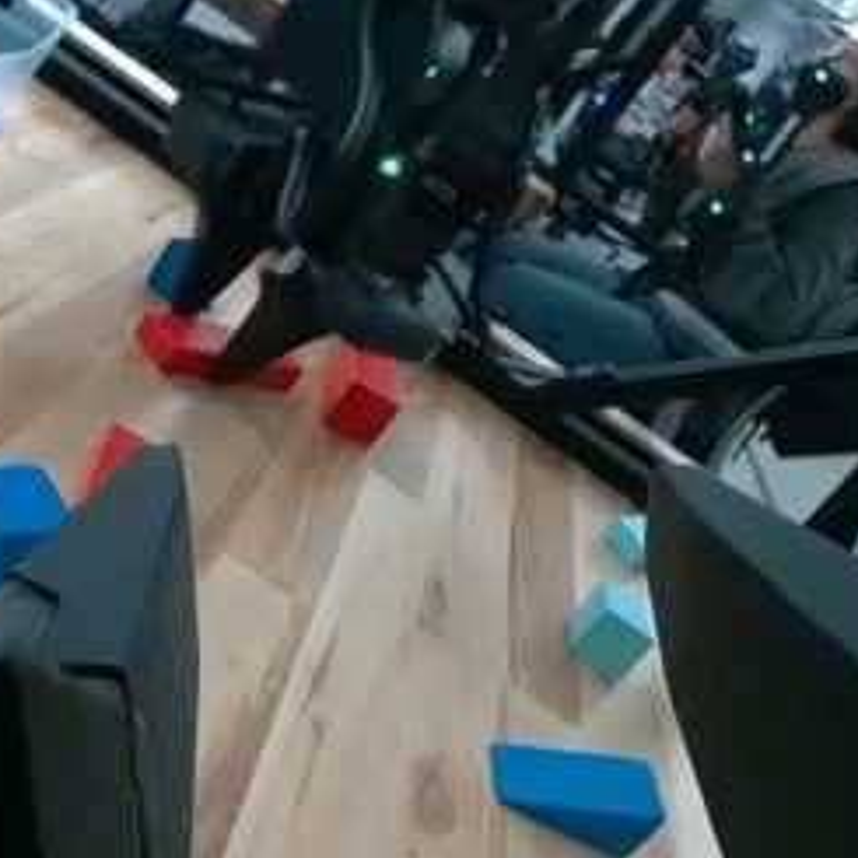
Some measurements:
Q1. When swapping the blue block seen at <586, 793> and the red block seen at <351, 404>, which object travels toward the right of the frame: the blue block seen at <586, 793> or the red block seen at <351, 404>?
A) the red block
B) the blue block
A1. A

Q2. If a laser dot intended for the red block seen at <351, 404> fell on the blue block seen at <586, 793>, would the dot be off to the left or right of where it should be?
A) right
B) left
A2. A

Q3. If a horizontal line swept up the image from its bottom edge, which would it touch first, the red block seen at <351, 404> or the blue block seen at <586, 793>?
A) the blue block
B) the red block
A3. A

